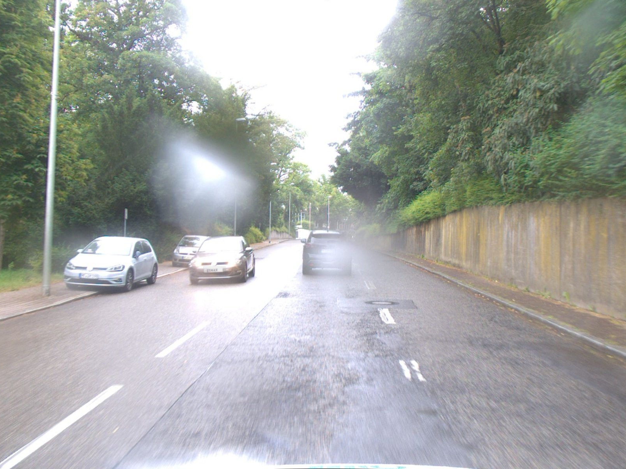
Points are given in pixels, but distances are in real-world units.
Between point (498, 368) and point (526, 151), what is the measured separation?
9194 millimetres

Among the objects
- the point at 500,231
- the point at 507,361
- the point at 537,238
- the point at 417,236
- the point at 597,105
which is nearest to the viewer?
the point at 507,361

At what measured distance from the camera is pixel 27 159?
69.1ft

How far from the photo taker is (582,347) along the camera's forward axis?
28.4 feet

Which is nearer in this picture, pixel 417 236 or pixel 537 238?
pixel 537 238

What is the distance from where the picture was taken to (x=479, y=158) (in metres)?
21.1

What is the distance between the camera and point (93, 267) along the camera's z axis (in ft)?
57.2

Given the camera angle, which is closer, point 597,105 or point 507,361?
point 507,361

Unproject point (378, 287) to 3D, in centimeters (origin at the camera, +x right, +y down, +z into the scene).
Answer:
(185, 142, 1794)

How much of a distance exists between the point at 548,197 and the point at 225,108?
4172 cm

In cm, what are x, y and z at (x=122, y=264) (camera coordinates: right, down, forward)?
(-535, 79, 1786)

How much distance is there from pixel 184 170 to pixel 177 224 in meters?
5.36

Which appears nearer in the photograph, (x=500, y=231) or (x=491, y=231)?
(x=500, y=231)

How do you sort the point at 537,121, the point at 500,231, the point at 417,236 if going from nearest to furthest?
the point at 537,121 < the point at 500,231 < the point at 417,236

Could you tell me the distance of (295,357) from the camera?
7852 mm

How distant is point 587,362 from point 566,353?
0.58 meters

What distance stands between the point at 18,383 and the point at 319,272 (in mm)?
17048

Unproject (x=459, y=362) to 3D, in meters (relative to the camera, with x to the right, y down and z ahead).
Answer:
(1.78, 1.48, 7.66)

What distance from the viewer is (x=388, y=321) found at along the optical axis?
1107 centimetres

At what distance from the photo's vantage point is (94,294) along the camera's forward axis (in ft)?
56.4

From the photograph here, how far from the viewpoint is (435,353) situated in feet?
26.8

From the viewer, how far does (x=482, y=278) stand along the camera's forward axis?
68.0ft

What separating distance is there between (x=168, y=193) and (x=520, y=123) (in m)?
19.3
